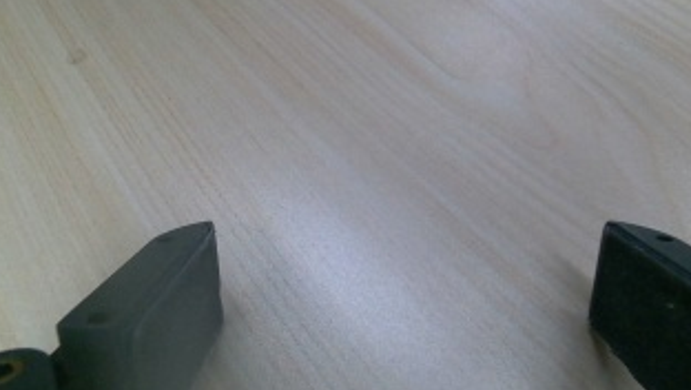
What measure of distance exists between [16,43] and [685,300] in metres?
0.18

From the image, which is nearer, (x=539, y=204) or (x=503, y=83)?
(x=539, y=204)

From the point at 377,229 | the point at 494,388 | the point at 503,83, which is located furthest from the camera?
the point at 503,83

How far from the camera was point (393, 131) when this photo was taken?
0.13 meters

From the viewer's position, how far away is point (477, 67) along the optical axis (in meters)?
0.14

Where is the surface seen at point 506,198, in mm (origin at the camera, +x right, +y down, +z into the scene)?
(39, 1, 116)

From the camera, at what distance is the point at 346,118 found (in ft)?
0.43

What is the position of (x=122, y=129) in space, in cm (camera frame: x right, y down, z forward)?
(-6.0, -1.8, 13.3)

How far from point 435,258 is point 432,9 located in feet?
0.28

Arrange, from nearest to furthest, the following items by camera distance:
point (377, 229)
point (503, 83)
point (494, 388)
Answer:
point (494, 388) → point (377, 229) → point (503, 83)

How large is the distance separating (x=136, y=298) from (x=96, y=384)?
0.01m

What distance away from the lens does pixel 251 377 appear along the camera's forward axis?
0.10 m

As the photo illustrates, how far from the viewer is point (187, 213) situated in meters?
0.12

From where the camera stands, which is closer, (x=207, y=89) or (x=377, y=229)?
(x=377, y=229)

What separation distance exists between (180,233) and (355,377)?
4.5 cm

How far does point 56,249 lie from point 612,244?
0.12 meters

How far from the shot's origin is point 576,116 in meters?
0.13

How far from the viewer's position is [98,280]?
11.0 centimetres

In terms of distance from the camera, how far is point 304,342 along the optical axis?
0.10m

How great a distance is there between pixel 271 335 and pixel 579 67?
0.11 metres

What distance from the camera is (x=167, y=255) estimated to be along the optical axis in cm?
7.8

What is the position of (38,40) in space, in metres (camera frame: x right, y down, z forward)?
(-0.094, -0.047, 0.153)

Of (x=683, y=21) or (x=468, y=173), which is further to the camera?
(x=683, y=21)
